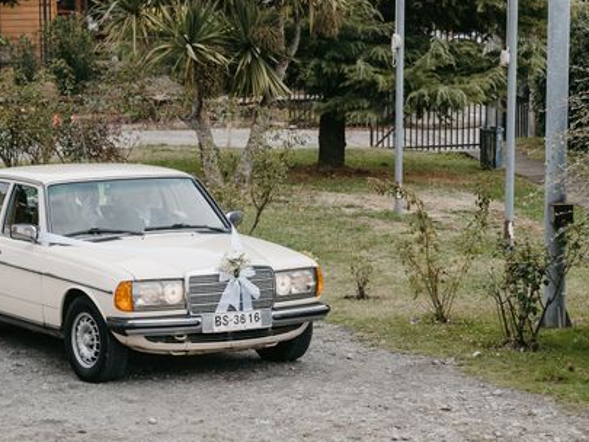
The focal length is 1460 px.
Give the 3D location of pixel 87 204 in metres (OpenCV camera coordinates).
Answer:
(-1.57, -0.13, 11.06)

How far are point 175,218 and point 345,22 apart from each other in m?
14.3

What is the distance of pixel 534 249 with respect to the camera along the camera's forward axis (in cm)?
1195

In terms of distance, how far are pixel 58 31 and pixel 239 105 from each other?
403 inches

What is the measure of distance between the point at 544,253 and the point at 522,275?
1.62 ft

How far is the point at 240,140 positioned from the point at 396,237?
1293 centimetres

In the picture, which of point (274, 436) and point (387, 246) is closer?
point (274, 436)

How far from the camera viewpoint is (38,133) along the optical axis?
20.8 metres

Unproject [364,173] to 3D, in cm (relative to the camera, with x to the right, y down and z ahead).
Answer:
(127, -86, 2663)

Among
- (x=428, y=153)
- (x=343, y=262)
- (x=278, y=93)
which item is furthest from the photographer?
(x=428, y=153)

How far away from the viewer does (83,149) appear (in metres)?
20.8

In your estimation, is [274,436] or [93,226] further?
[93,226]

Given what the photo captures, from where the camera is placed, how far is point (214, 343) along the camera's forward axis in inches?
394

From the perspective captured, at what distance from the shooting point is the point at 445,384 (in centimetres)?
1034

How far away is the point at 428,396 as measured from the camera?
992 cm

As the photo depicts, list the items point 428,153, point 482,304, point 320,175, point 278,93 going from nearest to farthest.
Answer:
point 482,304, point 278,93, point 320,175, point 428,153

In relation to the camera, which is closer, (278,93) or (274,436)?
(274,436)

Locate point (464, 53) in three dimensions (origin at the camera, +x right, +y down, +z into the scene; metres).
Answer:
(3.03, -3.00, 26.18)

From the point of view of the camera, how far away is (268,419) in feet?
29.7

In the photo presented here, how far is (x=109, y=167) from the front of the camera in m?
11.6

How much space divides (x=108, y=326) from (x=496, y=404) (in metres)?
2.63

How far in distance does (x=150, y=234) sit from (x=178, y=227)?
0.34 m

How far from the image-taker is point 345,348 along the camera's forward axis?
11807mm
